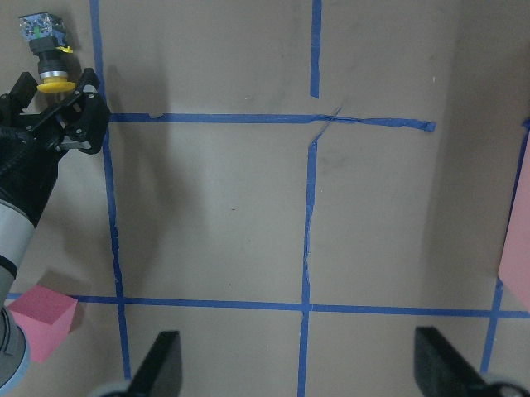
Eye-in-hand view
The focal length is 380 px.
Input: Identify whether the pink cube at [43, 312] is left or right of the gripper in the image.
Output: left
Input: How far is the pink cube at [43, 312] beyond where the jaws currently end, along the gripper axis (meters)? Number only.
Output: 0.296
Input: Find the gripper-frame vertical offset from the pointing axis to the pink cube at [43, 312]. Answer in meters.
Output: down 0.112
